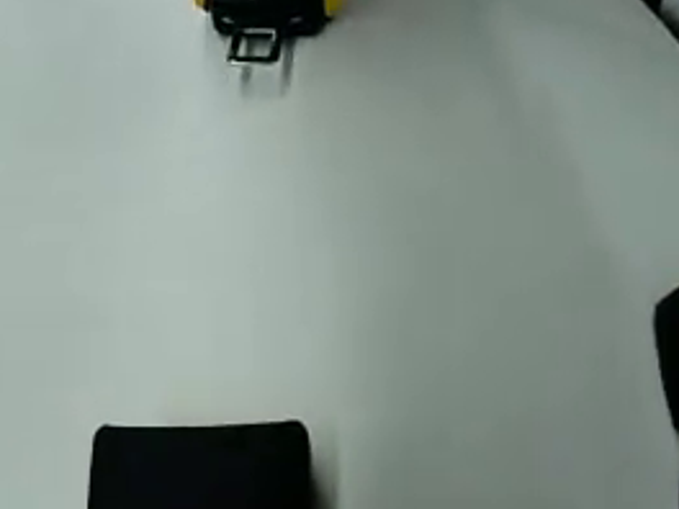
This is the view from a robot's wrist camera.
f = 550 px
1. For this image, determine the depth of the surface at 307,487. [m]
about 0.11 metres
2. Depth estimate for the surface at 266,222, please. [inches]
about 7 inches
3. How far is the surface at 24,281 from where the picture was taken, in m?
about 0.16 metres
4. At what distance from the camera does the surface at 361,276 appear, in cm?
about 17 centimetres
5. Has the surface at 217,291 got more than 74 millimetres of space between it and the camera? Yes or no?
yes
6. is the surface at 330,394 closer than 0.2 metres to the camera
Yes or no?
yes
